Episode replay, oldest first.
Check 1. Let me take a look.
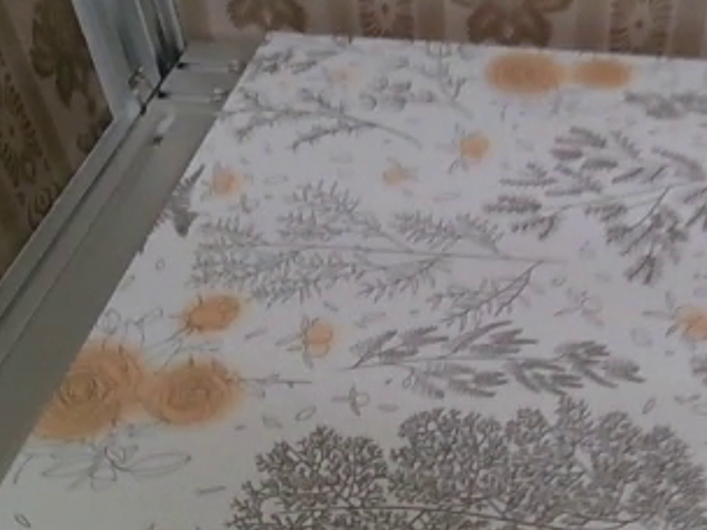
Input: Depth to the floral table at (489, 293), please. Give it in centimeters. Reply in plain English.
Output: Approximately 36.1 centimetres.
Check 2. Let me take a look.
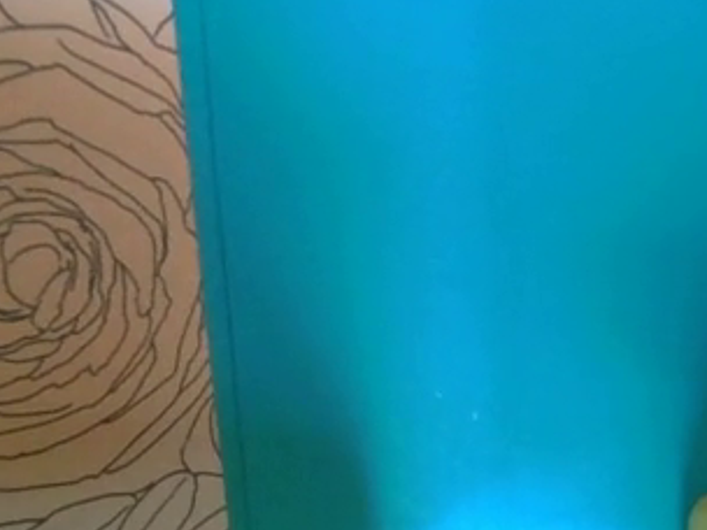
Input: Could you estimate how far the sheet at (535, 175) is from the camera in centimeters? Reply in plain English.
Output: Looks like 10.0 centimetres.
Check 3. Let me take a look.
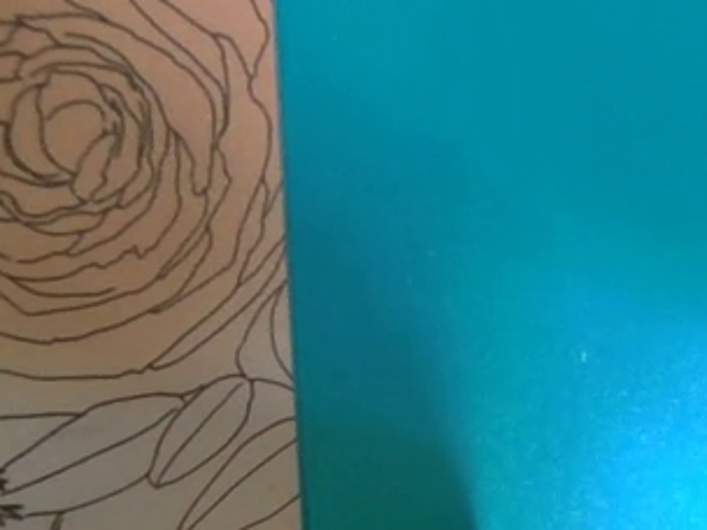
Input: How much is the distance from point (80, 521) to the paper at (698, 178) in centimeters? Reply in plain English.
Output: About 6.9 centimetres.
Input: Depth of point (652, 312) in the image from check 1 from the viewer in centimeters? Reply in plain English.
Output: Somewhere near 34.4 centimetres.
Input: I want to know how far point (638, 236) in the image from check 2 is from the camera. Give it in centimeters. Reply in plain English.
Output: About 10.8 centimetres from the camera.
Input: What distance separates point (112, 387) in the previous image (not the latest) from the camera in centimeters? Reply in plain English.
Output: I'd estimate 8.1 centimetres.
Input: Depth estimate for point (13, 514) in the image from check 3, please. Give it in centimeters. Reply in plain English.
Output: 7.1 centimetres or so.
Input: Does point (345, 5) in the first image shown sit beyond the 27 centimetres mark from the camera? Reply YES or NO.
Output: YES
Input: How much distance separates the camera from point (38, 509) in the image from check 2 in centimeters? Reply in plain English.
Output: Approximately 8.0 centimetres.
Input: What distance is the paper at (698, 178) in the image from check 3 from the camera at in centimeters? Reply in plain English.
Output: It's about 9.4 centimetres away.
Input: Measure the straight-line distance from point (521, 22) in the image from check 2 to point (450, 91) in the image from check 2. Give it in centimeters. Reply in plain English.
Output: 1.2 centimetres or so.
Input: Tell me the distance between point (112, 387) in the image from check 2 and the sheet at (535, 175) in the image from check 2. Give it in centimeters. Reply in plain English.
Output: The distance is about 5.0 centimetres.
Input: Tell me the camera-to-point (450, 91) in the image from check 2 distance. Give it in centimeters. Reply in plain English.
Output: Maybe 9.3 centimetres.
